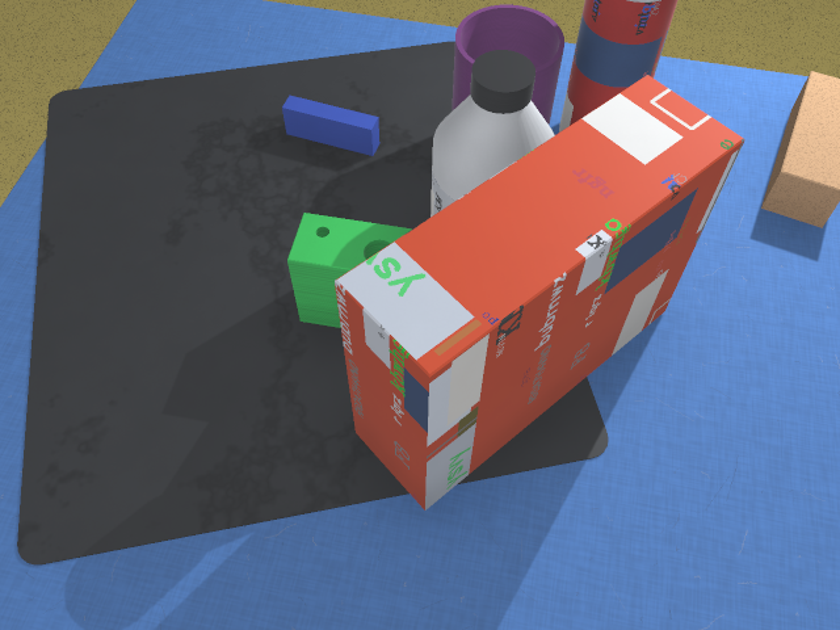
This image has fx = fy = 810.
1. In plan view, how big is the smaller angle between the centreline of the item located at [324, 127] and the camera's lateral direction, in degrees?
19 degrees
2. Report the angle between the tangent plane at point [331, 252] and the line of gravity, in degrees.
90 degrees
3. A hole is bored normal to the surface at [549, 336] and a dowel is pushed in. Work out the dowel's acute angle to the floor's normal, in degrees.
90 degrees
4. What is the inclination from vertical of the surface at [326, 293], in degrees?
0 degrees
